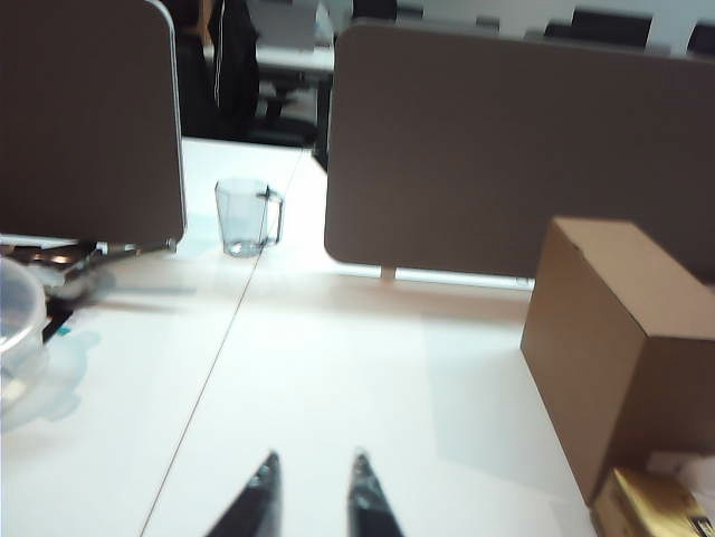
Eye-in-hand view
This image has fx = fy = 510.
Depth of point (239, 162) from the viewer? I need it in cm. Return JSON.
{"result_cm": 125.2}
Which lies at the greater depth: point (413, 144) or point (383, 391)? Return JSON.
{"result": "point (413, 144)"}
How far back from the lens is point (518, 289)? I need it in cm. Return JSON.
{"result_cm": 79.1}
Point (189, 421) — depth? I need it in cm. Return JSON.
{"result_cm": 47.9}
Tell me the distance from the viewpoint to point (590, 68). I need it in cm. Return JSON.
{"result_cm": 62.3}
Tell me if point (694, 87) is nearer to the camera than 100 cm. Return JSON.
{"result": true}
